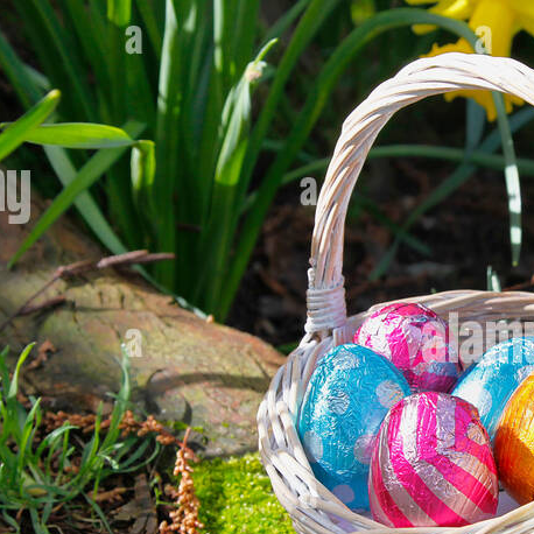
[INFO] distance from camera to the foil-wrapped chocolate egg at (348,417): 525 millimetres
[INFO] the pink striped egg at (433,465) distance from viewpoint: 496 millimetres
[INFO] depth of the surface at (356,470): 528 millimetres
